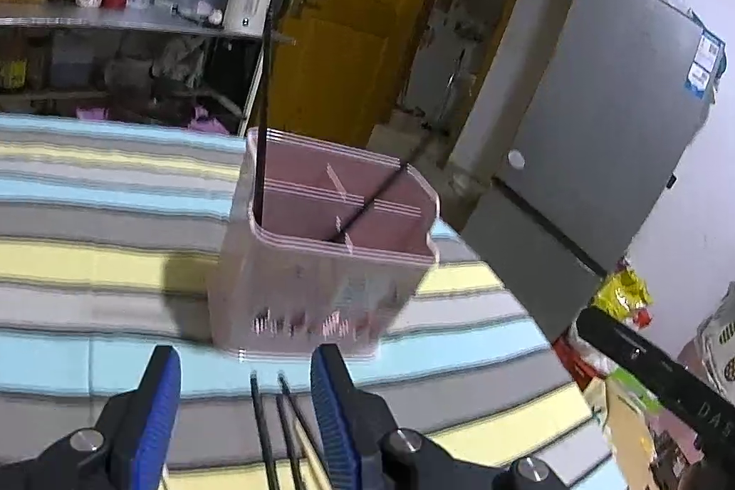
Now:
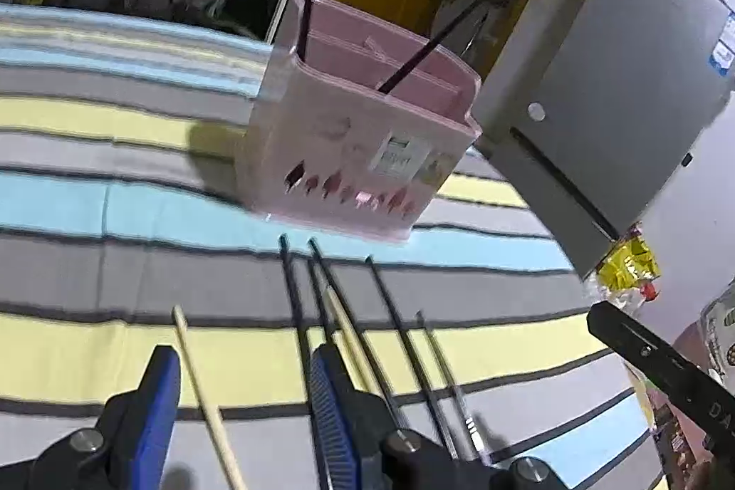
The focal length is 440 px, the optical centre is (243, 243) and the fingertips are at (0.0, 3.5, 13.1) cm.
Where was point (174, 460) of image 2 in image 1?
out of view
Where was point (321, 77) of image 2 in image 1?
[277, 241]
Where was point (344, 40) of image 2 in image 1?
[301, 185]
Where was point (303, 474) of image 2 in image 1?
out of view
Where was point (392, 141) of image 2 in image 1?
[350, 283]
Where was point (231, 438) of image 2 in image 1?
out of view
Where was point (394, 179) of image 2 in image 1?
[357, 311]
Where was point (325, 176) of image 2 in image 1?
[289, 316]
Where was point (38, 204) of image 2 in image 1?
[30, 362]
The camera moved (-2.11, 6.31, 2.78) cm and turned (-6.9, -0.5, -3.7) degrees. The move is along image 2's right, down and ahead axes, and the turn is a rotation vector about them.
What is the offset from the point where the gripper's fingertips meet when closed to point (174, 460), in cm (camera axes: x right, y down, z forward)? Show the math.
Same point in image 1: out of view, so can't triangulate
Depth by eye ≈ 17.2 cm
Right of the camera ≈ -3.0 cm
Down from the camera ≈ 9.4 cm
From the fingertips = (right, down, depth) - fingertips = (-3.0, 9.4, 17.2) - (0.0, 3.5, 13.1) = (-3.0, 5.9, 4.1) cm
Between the fingers? no
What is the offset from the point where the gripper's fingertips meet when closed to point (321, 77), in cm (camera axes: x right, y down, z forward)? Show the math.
Same point in image 1: (277, 241)
Lens distortion: too large to triangulate
Depth by eye ≈ 23.6 cm
Right of the camera ≈ 4.5 cm
Down from the camera ≈ -9.5 cm
From the fingertips = (right, down, depth) - fingertips = (4.5, -9.5, 23.6) - (0.0, 3.5, 13.1) = (4.5, -13.0, 10.5) cm
Between the fingers? no
